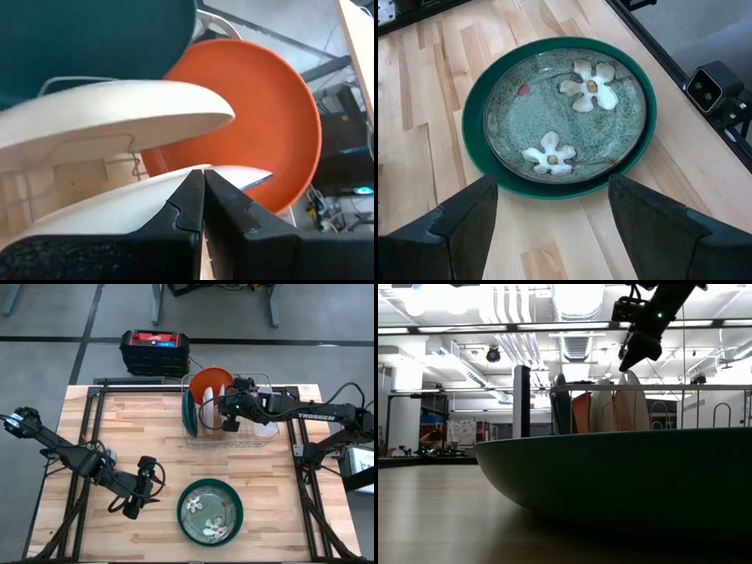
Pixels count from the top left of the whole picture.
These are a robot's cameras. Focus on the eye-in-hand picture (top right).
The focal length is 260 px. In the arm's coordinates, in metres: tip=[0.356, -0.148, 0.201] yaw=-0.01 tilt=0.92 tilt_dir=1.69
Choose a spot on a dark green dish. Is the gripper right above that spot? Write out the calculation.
Dark green dish: pixel (476, 145)
Where the gripper would land: (574, 254)
Error right in the image ≈ -0.110 m
Error up in the image ≈ 0.126 m
Image right, in the arm's axes = (cos(yaw), sin(yaw)) = (cos(-0.01), sin(-0.01)) = (1.000, -0.010)
Image up, in the arm's axes = (-sin(yaw), cos(yaw)) = (0.010, 1.000)
Move = error right * image right + error up * image up = -0.110 * (1.000, -0.010) + 0.126 * (0.010, 1.000) = (-0.109, 0.127) m
New position = tip + move = (0.356, -0.148) + (-0.109, 0.127) = (0.247, -0.021) m
Distance to move = sqrt((-0.109)^2 + 0.127^2) = 0.167 m
Lined up (within 0.02 m)? 0.167 >= 0.02, so no
